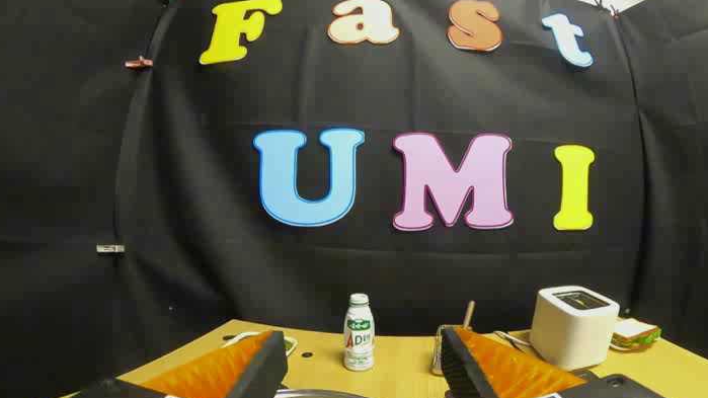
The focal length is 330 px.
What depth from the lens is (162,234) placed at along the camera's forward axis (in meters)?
0.917

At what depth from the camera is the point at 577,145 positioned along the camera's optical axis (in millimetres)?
873

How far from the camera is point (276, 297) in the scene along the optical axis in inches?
36.00

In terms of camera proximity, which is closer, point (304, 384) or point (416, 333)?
point (304, 384)

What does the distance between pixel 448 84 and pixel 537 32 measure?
0.476 metres

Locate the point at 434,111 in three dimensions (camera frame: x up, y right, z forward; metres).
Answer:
(0.297, 0.241, 0.922)

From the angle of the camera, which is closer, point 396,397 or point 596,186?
point 396,397

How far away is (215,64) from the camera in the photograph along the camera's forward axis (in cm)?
93.3

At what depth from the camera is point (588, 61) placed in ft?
2.887

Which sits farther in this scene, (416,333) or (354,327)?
(416,333)

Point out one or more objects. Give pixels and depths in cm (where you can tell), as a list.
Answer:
- small bottle (360, 333): 60.6 cm
- sandwich (636, 333)

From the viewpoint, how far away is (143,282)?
2.927 ft

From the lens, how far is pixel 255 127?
3.050 feet

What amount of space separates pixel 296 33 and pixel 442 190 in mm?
746

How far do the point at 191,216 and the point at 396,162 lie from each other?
65.3cm

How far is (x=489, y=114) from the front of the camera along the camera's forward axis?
0.914m

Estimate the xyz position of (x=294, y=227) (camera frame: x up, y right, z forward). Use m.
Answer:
(-0.093, -0.172, 0.919)

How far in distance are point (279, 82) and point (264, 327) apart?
0.838 m
